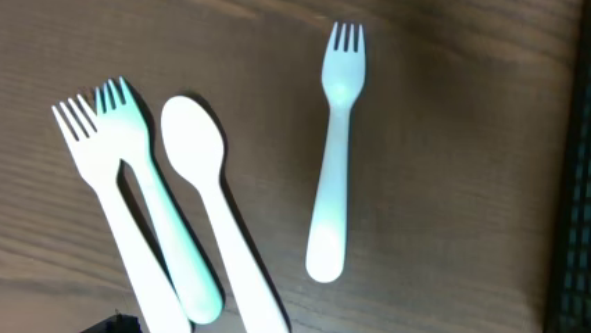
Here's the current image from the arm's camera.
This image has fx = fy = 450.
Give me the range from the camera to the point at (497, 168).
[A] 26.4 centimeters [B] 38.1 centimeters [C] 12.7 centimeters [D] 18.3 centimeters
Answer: A
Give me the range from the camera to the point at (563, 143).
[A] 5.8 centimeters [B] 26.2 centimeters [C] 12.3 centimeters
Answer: B
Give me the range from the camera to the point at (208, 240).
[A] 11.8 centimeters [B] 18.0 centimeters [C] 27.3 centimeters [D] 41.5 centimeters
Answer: C
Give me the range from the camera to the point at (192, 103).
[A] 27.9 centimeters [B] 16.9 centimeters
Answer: A
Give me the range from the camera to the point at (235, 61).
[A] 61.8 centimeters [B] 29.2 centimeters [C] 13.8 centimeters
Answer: B
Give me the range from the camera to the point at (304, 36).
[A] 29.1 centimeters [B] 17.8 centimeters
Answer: A
